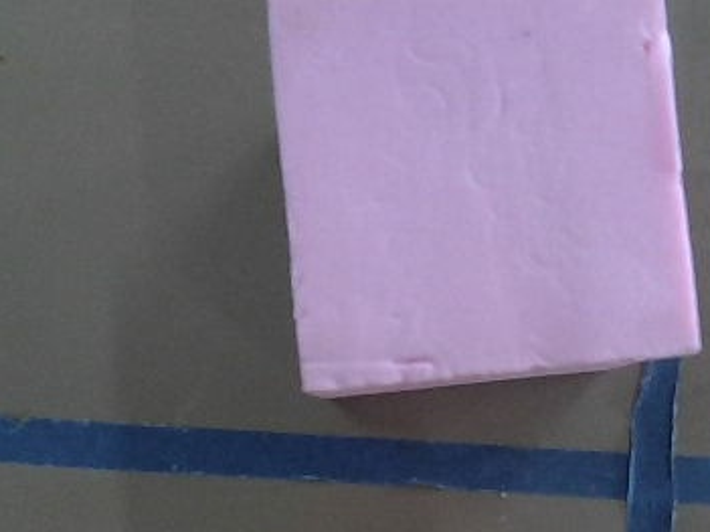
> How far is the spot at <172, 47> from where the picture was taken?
0.208 m.
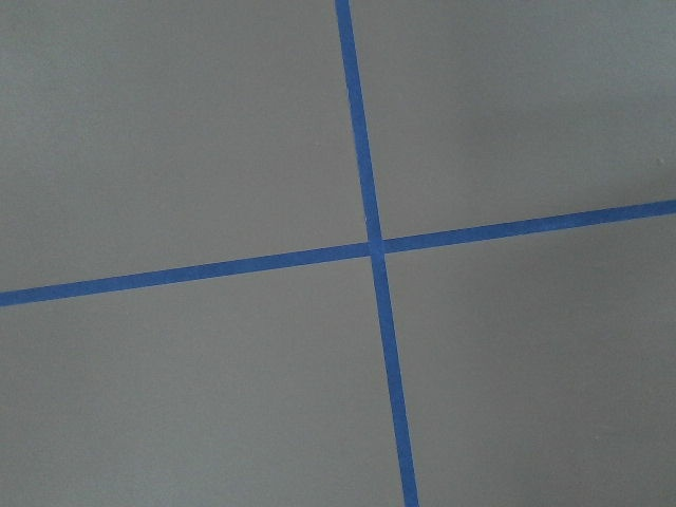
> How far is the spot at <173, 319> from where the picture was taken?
0.349 m.
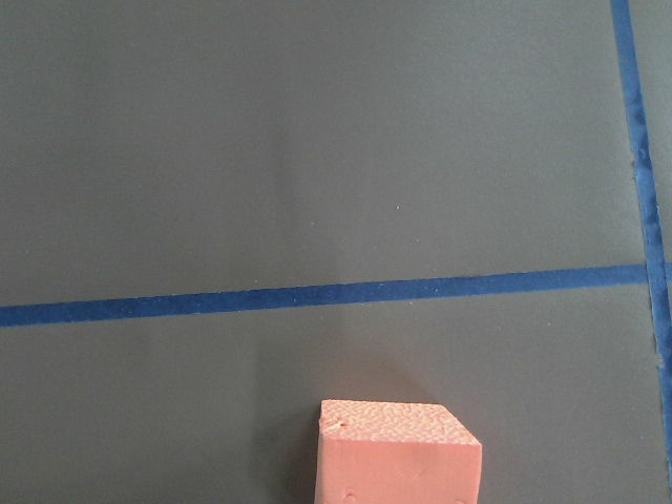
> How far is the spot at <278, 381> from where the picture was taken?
0.236 m.
